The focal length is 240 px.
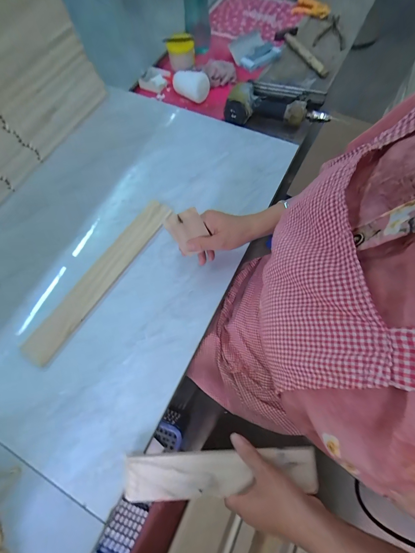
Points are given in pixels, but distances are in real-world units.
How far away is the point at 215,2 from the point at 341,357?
1.260 metres

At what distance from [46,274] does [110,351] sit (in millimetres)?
219

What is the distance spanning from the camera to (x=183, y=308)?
1.449 ft

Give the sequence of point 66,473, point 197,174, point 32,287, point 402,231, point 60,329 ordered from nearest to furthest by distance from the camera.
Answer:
point 402,231 → point 66,473 → point 60,329 → point 32,287 → point 197,174

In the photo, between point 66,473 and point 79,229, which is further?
point 79,229

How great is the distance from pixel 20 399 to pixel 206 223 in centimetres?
42.1

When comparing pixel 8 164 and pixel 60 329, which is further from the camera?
pixel 8 164

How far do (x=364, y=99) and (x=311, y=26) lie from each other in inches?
48.74

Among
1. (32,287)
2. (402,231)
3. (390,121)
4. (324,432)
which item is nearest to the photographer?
(402,231)

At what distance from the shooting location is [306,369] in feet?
0.612

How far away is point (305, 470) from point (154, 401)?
0.243 m

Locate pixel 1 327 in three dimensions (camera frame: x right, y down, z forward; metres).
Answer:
(-0.386, 0.096, 0.447)

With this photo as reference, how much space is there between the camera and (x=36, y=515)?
0.338 m

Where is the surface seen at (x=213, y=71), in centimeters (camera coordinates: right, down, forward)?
(1.9, -59.4, 69.0)

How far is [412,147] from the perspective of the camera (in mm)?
175

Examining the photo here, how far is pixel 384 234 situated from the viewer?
164 millimetres

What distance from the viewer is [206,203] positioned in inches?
20.87

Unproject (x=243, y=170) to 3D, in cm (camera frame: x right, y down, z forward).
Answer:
(8.4, -24.7, 55.6)

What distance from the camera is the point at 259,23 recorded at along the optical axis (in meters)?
0.807

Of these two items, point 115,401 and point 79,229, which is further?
point 79,229

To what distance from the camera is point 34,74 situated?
518 mm

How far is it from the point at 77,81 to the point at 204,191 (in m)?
0.428

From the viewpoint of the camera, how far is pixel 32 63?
50.8 cm
